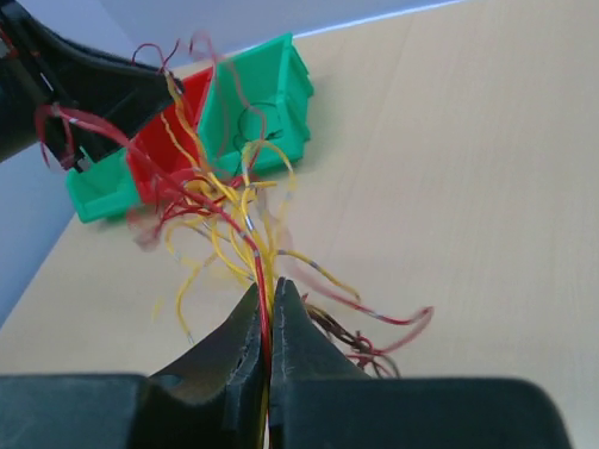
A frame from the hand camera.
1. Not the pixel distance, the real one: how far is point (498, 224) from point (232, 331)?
Roughly 0.365 m.
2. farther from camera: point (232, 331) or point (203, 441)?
Point (232, 331) is further.
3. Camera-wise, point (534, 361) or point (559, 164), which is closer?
Point (534, 361) is closer.
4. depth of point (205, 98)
Approximately 0.618 m.
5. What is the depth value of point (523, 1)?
0.567 m or so.
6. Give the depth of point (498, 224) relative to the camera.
The camera is 0.413 m from point (498, 224).
